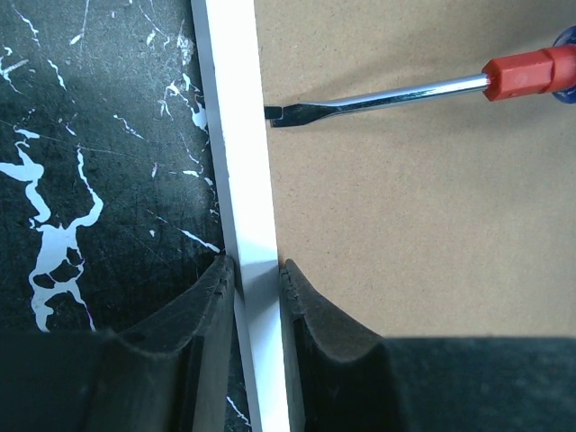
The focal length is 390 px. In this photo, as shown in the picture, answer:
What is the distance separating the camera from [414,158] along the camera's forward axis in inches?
6.77

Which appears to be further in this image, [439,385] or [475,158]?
[475,158]

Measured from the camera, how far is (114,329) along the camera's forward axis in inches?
5.30

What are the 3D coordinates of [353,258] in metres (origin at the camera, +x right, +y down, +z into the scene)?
(0.028, 0.018, 0.170)

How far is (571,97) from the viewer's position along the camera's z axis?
135mm

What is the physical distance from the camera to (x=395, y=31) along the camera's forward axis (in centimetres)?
15.0

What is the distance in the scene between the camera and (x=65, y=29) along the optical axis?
0.106 metres

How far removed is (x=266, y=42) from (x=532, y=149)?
0.162 meters

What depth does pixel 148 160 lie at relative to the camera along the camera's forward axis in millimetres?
126

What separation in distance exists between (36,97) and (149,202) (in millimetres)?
45

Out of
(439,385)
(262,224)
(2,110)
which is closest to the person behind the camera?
(439,385)

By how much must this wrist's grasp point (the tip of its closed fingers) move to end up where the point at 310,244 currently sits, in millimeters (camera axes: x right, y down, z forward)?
(21, -8, 8)

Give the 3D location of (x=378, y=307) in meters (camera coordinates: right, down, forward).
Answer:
(0.042, 0.043, 0.186)

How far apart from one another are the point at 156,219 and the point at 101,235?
19 mm

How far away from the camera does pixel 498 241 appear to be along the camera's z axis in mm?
220

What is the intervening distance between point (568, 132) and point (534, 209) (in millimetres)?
45

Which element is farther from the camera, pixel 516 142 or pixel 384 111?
pixel 516 142

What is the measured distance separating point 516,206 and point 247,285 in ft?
0.529

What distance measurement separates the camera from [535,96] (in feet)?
0.663

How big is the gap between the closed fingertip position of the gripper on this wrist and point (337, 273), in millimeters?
39

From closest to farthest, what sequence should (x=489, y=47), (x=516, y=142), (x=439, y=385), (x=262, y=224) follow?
(x=439, y=385) < (x=262, y=224) < (x=489, y=47) < (x=516, y=142)

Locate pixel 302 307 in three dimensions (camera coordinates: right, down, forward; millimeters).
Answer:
(3, 22, 94)

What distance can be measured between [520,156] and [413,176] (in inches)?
2.97

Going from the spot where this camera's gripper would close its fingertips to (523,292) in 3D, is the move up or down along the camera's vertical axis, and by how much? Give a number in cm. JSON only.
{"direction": "down", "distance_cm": 2.8}

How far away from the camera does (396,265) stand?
0.184 metres

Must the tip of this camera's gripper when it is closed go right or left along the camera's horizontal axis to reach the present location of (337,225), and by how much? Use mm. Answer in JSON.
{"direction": "right", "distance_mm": 32}
